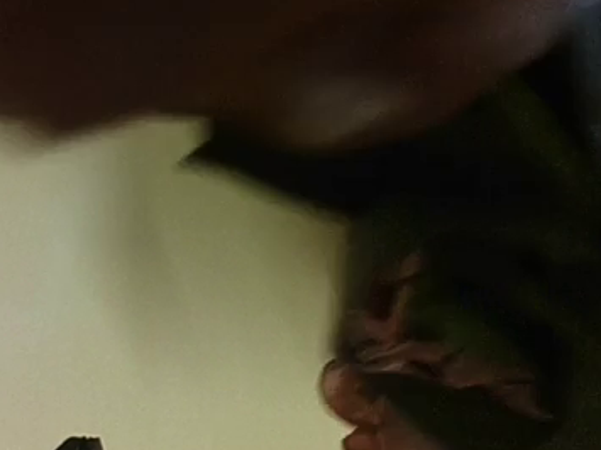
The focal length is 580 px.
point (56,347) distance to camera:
0.160m
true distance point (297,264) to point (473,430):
0.056m
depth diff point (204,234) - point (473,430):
0.048m
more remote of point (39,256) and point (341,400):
Point (39,256)
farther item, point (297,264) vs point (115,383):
Point (115,383)
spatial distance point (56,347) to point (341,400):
0.086m
